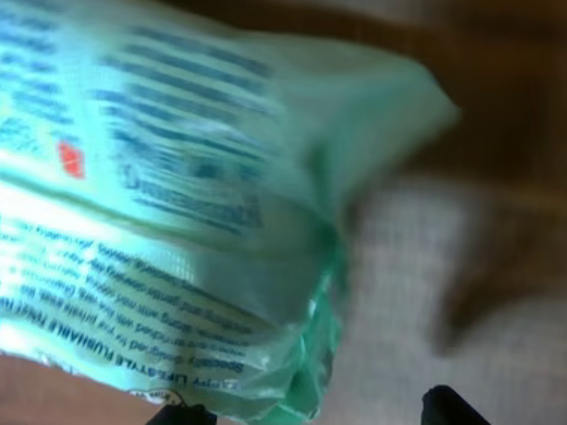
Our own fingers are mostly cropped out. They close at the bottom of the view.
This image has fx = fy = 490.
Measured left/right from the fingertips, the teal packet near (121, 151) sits 0.032 m left.
